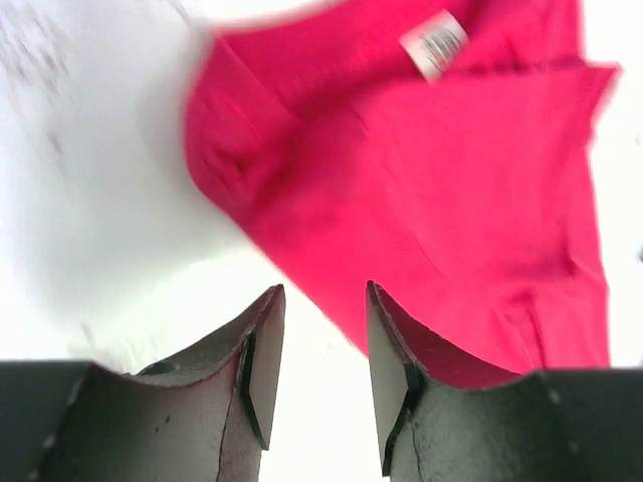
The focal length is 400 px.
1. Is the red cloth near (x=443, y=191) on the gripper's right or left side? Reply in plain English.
It's right for the red cloth near (x=443, y=191).
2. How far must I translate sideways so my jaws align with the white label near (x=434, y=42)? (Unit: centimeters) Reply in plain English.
That's 5.3 centimetres right.
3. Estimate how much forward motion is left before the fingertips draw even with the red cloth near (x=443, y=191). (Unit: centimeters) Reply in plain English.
The red cloth near (x=443, y=191): 8.3 centimetres.
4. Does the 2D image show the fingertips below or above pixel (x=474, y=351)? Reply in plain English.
The fingertips appear above pixel (x=474, y=351) in the 2D image.
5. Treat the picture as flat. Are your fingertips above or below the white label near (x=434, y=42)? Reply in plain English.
In the picture, the fingertips are below the white label near (x=434, y=42).
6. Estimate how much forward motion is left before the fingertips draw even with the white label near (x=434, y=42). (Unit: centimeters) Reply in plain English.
It's 11.0 centimetres.
